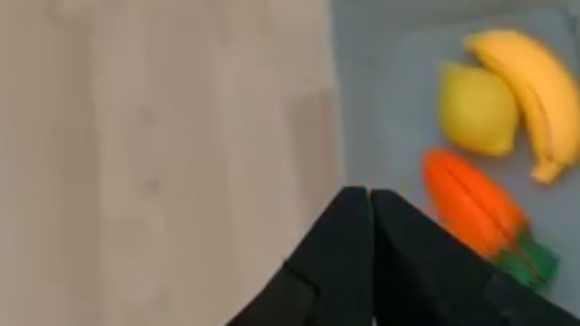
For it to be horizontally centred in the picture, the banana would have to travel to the left.
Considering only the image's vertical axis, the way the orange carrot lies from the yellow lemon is down.
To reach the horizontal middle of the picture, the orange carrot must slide left.
